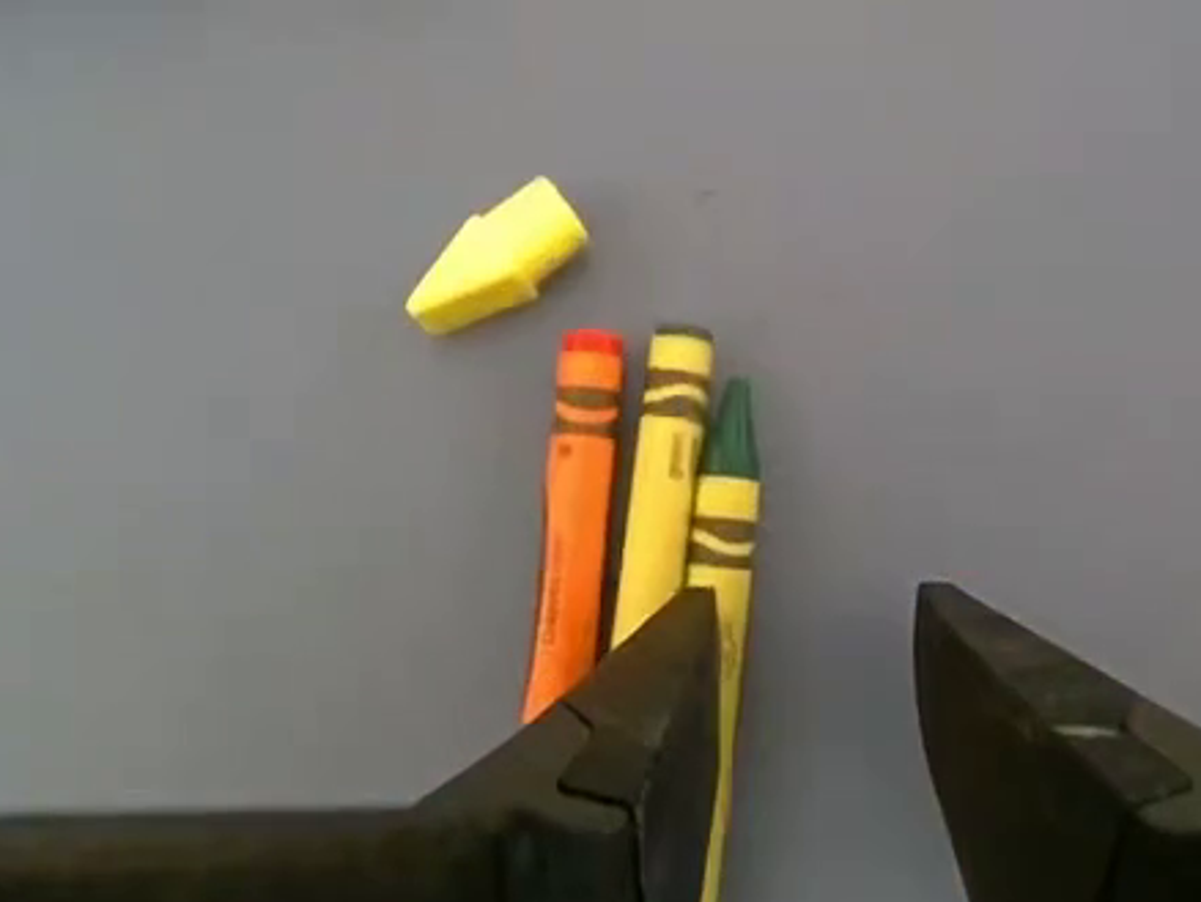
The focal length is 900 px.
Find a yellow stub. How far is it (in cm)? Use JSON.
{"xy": [500, 259], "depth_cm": 12.1}
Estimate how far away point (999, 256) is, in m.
0.132
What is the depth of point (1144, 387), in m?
0.131
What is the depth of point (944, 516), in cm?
12.8
